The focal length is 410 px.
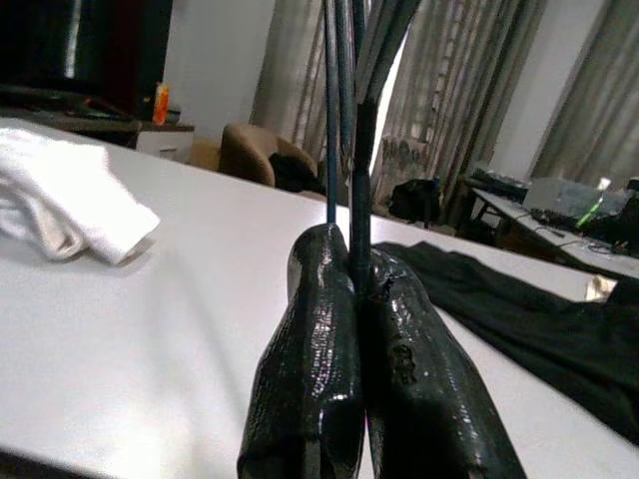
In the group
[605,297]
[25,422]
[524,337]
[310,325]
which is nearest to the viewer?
[310,325]

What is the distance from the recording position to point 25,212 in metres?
0.352

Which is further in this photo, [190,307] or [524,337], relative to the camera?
[524,337]

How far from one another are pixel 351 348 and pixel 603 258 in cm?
112.7

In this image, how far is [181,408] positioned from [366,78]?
0.221 meters

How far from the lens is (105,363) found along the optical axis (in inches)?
9.57

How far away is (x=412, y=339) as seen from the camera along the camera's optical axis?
0.206 feet

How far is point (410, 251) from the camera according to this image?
607 mm

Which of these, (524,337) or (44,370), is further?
(524,337)

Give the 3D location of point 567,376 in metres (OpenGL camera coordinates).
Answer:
(0.231, -0.130, -0.369)

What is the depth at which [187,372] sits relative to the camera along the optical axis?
0.841ft

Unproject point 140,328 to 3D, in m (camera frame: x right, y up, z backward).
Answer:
(-0.125, -0.066, -0.284)

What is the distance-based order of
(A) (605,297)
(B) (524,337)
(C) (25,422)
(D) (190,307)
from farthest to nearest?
(A) (605,297), (B) (524,337), (D) (190,307), (C) (25,422)

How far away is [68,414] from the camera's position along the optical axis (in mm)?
205

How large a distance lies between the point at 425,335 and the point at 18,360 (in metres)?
0.251

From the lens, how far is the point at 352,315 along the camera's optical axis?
0.068 m

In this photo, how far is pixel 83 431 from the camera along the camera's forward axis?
200 mm

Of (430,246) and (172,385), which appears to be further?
(430,246)

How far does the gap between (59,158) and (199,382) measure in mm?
280

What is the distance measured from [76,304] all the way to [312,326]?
28.7cm

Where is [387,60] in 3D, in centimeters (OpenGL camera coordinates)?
(1.1, 2.8, -6.4)

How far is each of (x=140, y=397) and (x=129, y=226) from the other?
0.200 metres

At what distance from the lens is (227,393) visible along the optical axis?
249 mm
